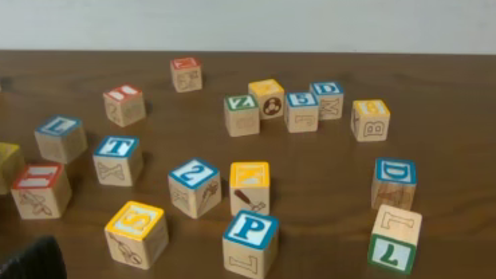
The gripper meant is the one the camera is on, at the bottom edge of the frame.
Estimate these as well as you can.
What is the depth gap between the gripper fingertips and the patterned cube at (x=193, y=179), along the approach direction only? Measure in centimeters. Reply in plain English.
=> 21.2 cm along the approach axis.
Sideways adjustment for the yellow-faced cube at (x=369, y=118)? Measure in centimeters. Reply in plain English.
=> Estimate: 8.8 cm to the right.
The patterned cube at (x=193, y=179) sits on which side of the fingers, left or right? Reply in plain English.
=> I'm going with left.
Along the gripper's pointing direction, how far is the fingertip plane from the yellow-faced cube at (x=369, y=118)? Measure in centimeters. Reply in plain English.
=> Close to 31.7 cm.
